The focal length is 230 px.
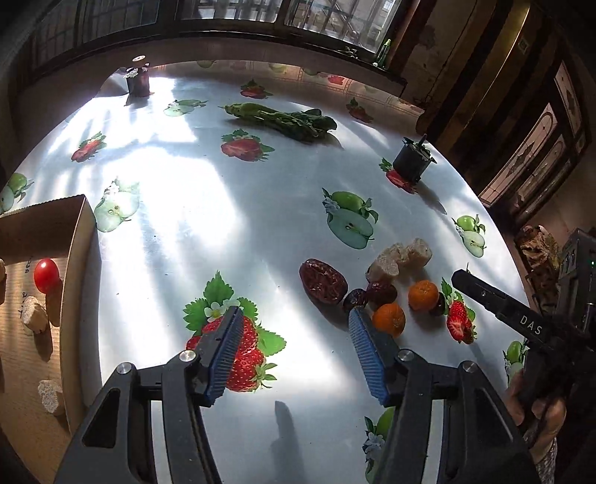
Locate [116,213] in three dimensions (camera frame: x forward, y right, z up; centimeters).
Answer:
(18.2, -18.9, 3.9)

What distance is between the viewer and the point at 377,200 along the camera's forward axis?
304 mm

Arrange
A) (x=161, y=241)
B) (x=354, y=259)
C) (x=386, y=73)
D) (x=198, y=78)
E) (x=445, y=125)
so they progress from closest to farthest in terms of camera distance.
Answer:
(x=161, y=241)
(x=354, y=259)
(x=198, y=78)
(x=386, y=73)
(x=445, y=125)

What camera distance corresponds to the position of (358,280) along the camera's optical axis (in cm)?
21.7

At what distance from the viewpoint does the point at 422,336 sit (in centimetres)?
20.0

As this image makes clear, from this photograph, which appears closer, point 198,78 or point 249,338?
point 249,338

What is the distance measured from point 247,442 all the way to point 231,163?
289 mm

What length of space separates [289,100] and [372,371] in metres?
0.541

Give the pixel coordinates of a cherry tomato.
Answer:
[46, 274]

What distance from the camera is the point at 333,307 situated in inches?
7.68

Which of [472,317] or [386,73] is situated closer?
[472,317]

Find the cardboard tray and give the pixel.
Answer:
(80, 238)

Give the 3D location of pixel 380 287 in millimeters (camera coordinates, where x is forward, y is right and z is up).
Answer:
(197, 76, -34)

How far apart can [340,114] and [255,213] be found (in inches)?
15.69

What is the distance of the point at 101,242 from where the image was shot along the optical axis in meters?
0.161

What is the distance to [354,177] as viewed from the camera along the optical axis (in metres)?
0.318

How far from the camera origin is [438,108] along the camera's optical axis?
100.5cm

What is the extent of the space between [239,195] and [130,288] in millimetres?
146

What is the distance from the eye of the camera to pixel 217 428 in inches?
4.56
